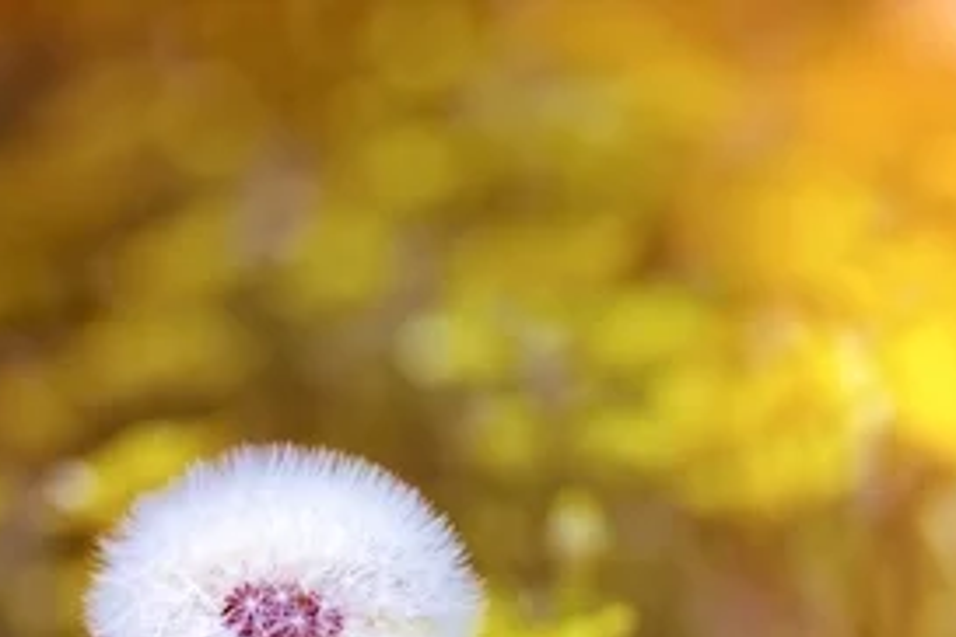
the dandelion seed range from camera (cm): 36.0
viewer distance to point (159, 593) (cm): 36.3
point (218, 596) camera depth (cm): 36.2
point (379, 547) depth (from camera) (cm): 36.8
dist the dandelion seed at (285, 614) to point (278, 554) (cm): 0.7
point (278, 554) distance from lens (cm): 36.4
